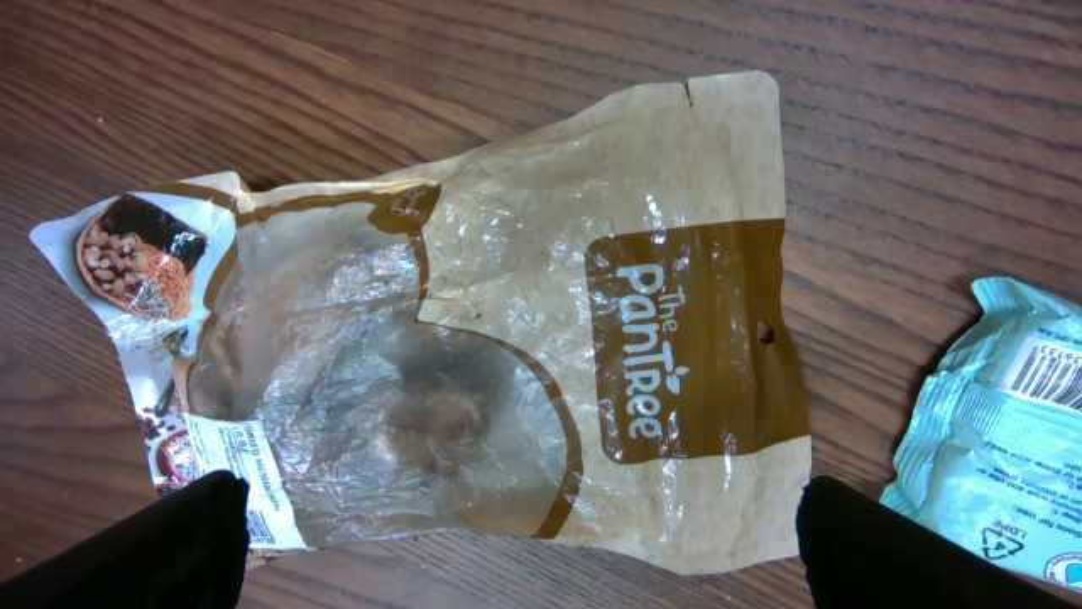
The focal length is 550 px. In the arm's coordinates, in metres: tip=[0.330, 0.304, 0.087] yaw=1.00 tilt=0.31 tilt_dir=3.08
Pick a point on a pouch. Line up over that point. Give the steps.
Pouch: at (509, 340)
Going straight down, the gripper lands at: (573, 382)
Gap right in the picture ≈ -0.019 m
Gap up in the picture ≈ 0.013 m
Picture right, in the arm's axes = (cos(yaw), sin(yaw)) = (cos(1.00), sin(1.00)) = (0.540, 0.841)
Picture up, in the arm's axes = (-sin(yaw), cos(yaw)) = (-0.841, 0.540)
Move = gap right × picture right + gap up × picture up = -0.019 × (0.540, 0.841) + 0.013 × (-0.841, 0.540) = (-0.021, -0.009) m
Target = tip + move = (0.330, 0.304) + (-0.021, -0.009) = (0.309, 0.295) m
Length of the move = √((-0.021)² + (-0.009)²) = 0.023 m
Lined up before moving (within 0.02 m)? 0.023 ≥ 0.02, so no
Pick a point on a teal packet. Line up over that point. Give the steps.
Teal packet: at (998, 425)
Going straight down, the gripper lands at: (573, 382)
Gap right in the picture ≈ 0.115 m
Gap up in the picture ≈ -0.006 m
Picture right, in the arm's axes = (cos(yaw), sin(yaw)) = (cos(1.00), sin(1.00)) = (0.540, 0.841)
Picture up, in the arm's axes = (-sin(yaw), cos(yaw)) = (-0.841, 0.540)
Move = gap right × picture right + gap up × picture up = 0.115 × (0.540, 0.841) + (-0.006) × (-0.841, 0.540) = (0.067, 0.093) m
Target = tip + move = (0.330, 0.304) + (0.067, 0.093) = (0.397, 0.397) m
Length of the move = √(0.067² + 0.093²) = 0.115 m
Lined up before moving (within 0.02 m)? 0.115 ≥ 0.02, so no
